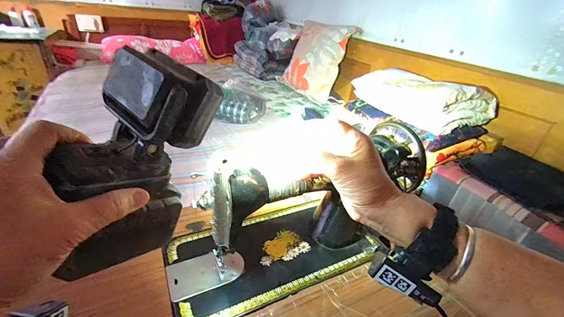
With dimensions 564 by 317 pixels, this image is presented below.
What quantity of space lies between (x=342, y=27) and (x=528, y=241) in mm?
1247

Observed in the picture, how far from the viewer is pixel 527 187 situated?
0.826 m

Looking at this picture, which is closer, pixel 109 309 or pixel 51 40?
pixel 109 309

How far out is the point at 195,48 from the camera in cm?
214.4

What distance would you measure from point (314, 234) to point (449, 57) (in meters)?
1.072

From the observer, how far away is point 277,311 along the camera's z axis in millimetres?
388

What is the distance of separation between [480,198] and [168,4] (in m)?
2.503

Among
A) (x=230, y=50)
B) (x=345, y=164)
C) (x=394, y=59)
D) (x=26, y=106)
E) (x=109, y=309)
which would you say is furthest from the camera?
(x=230, y=50)

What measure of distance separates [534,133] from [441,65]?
1.352 feet

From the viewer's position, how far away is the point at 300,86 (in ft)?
5.620

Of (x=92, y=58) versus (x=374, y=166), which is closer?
(x=374, y=166)

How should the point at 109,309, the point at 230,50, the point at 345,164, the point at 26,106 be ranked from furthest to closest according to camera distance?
the point at 230,50
the point at 26,106
the point at 109,309
the point at 345,164

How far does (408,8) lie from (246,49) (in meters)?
1.227

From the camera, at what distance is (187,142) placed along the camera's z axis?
23.5 cm

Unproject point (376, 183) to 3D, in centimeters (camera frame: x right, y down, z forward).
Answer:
(10.1, 2.7, 28.8)

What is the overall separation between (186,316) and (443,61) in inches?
49.48

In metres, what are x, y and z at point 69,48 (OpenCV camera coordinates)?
(-1.450, -0.752, 1.856)

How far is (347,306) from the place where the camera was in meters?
0.403

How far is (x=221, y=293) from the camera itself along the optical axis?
40.3 centimetres

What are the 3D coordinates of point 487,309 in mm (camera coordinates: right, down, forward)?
(194, 143, 256)

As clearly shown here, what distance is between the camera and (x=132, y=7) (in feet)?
7.047

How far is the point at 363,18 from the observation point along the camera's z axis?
59.79 inches

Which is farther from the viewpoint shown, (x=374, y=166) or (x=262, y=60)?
(x=262, y=60)
